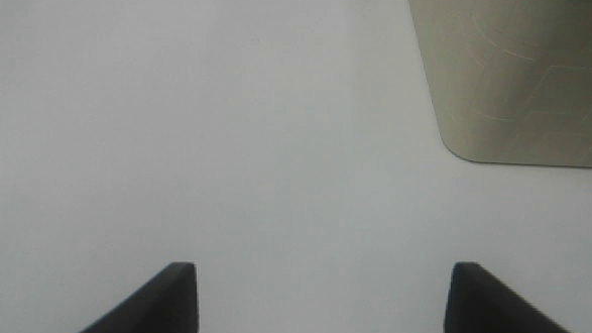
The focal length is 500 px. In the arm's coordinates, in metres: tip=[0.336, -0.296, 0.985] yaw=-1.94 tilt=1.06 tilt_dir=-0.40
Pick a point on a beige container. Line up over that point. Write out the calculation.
Beige container: at (537, 70)
Going straight down, the gripper lands: below the picture
Offset right in the picture ≈ 0.181 m
Offset up in the picture ≈ 0.258 m
Picture right, in the arm's axes = (cos(yaw), sin(yaw)) = (cos(-1.94), sin(-1.94)) = (-0.361, -0.933)
Picture up, in the arm's axes = (-sin(yaw), cos(yaw)) = (0.933, -0.361)
Move = offset right * picture right + offset up * picture up = 0.181 * (-0.361, -0.933) + 0.258 * (0.933, -0.361) = (0.175, -0.262) m
Target = tip + move = (0.336, -0.296) + (0.175, -0.262) = (0.511, -0.558) m
Length of the move = sqrt(0.175^2 + (-0.262)^2) = 0.315 m
Lined up before the move (within 0.02 m)? 0.315 >= 0.02, so no
